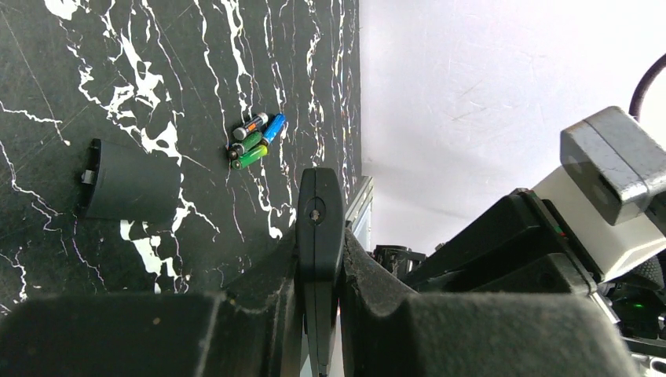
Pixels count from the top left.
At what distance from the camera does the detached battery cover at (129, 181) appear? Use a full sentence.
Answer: The detached battery cover at (129, 181) is at a depth of 17.9 cm.
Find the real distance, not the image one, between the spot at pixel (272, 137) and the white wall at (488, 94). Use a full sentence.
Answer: Going straight from the spot at pixel (272, 137) to the white wall at (488, 94) covers 49.2 cm.
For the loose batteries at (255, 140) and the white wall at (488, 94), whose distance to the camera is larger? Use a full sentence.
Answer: In terms of distance to the camera, between the loose batteries at (255, 140) and the white wall at (488, 94) the larger belongs to the white wall.
